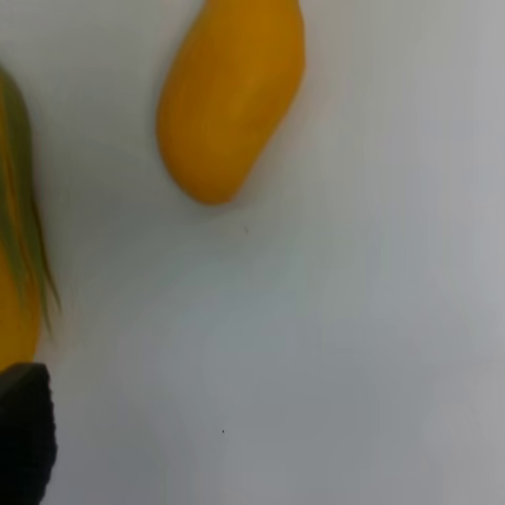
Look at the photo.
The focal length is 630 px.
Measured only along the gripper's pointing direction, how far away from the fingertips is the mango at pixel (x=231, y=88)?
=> Approx. 23.4 cm.
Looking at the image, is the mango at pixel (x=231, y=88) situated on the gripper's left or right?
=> Left, judging by the image.
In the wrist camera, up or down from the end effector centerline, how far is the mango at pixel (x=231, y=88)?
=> Just 2.9 cm up.
